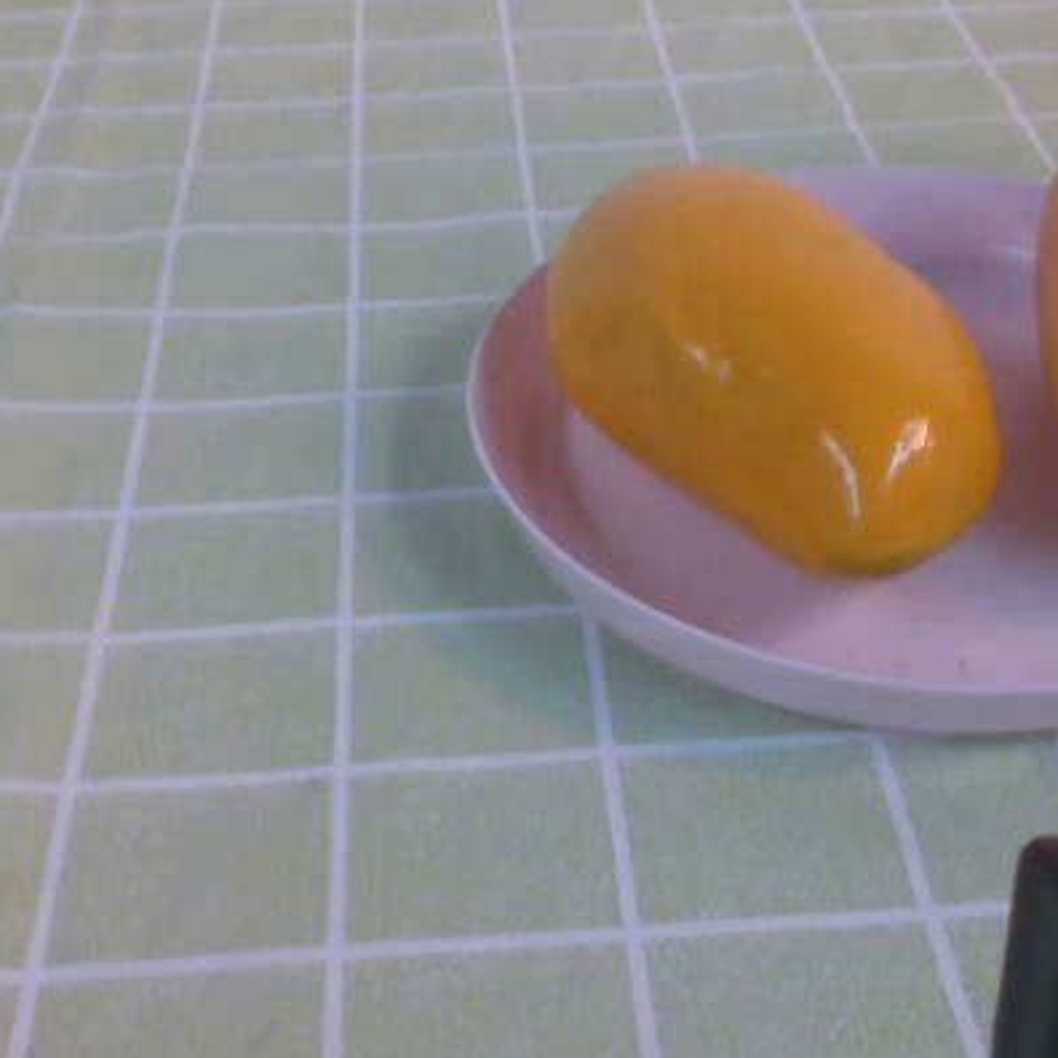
1. With 12 o'clock as straight ahead, which is closer to the direction of the mango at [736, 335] for a viewer at the camera looking where it looks: 9 o'clock or 3 o'clock?
a) 9 o'clock b) 3 o'clock
b
2. Suppose a robot drags the mango a little to the left. Relative to the image, is that toward the centre or away from the centre?
a) away from the centre b) toward the centre
b
